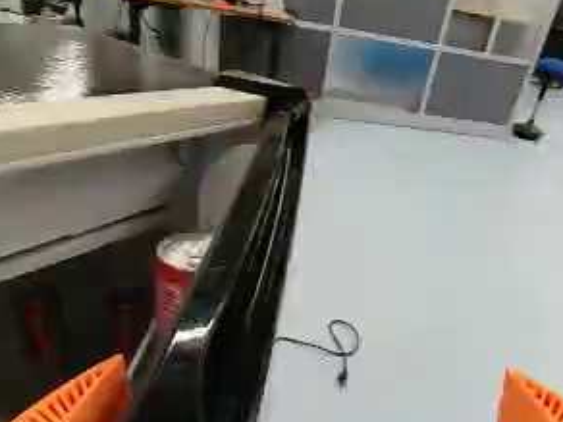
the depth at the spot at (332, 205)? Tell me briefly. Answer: In this image, the depth of the spot at (332, 205) is roughly 238.2 cm.
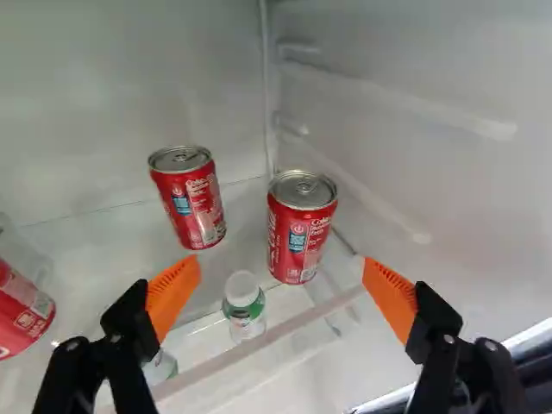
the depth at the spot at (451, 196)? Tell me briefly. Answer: In this image, the depth of the spot at (451, 196) is roughly 13.8 cm.
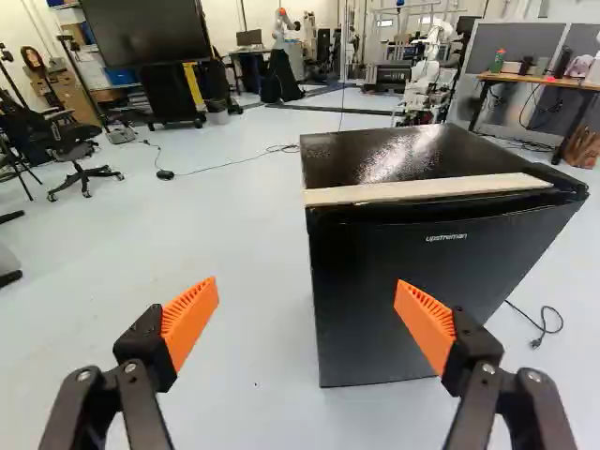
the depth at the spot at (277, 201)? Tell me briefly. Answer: In this image, the depth of the spot at (277, 201) is roughly 196.5 cm.
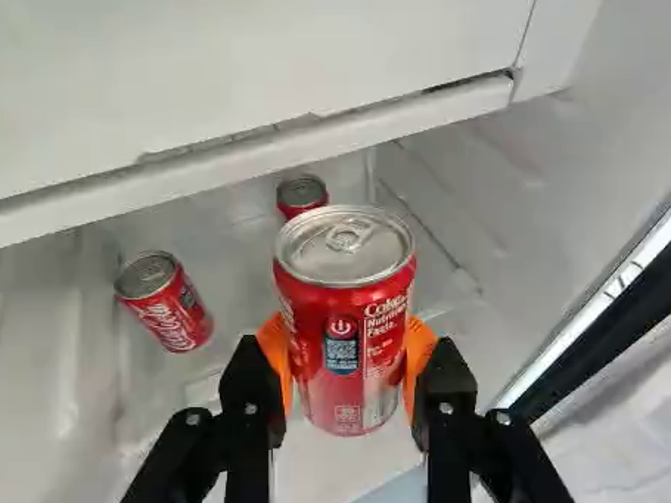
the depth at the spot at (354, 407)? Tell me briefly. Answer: In this image, the depth of the spot at (354, 407) is roughly 15.4 cm.
